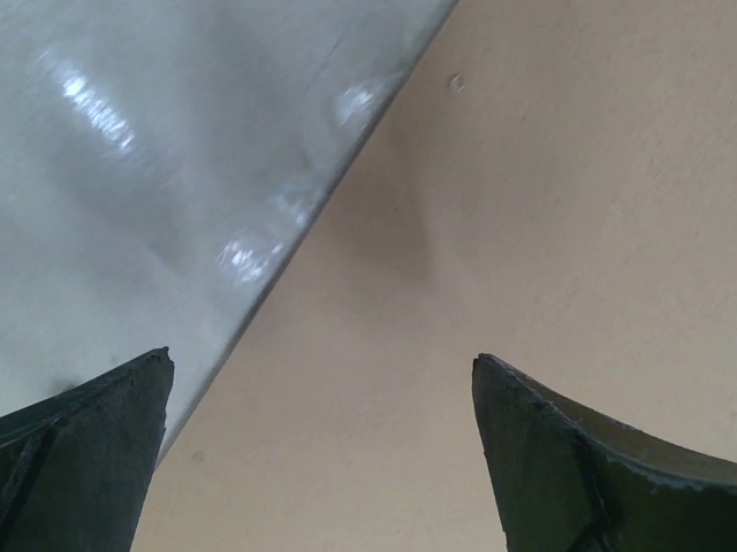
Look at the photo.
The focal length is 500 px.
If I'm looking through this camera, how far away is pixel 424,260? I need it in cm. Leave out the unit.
17.0
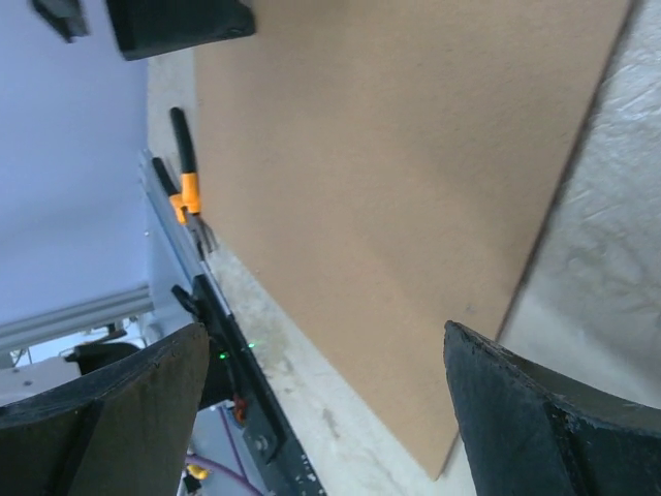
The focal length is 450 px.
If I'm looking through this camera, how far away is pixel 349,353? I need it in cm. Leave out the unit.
26.3
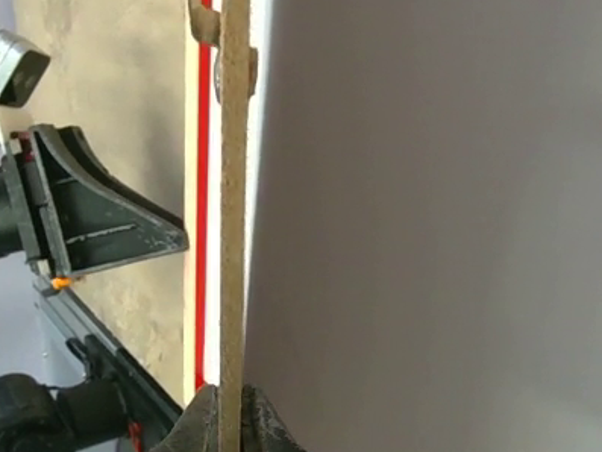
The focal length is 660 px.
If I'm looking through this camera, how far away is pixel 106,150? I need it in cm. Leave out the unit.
58.7
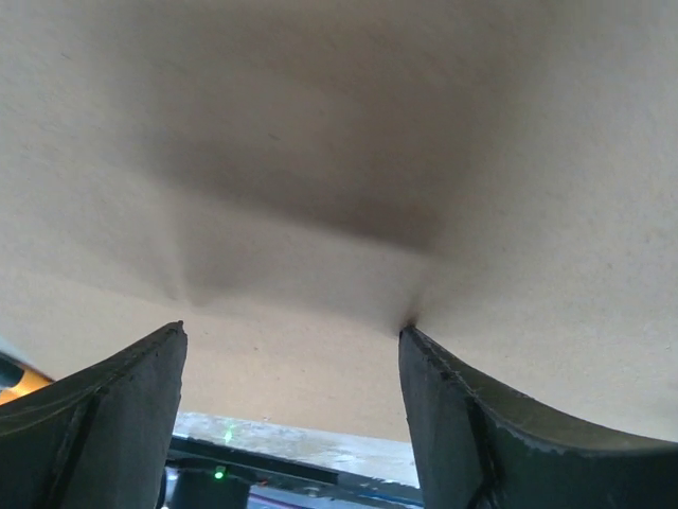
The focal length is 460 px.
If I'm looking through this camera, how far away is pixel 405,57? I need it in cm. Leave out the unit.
7.8
